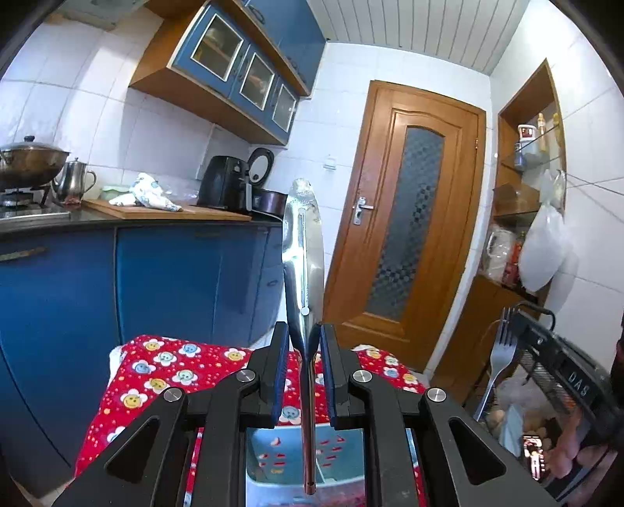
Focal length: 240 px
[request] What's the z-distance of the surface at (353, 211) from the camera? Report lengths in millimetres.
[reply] 1481 millimetres from the camera.
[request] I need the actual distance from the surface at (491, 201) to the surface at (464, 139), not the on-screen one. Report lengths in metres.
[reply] 0.456 metres
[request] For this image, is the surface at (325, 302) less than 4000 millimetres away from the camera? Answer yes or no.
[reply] Yes.
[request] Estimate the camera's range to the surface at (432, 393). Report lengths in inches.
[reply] The surface at (432, 393) sits about 2.5 inches away.
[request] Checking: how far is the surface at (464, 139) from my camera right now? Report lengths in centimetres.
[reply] 118.7 centimetres, roughly.
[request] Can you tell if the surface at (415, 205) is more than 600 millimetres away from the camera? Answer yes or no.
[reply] Yes.
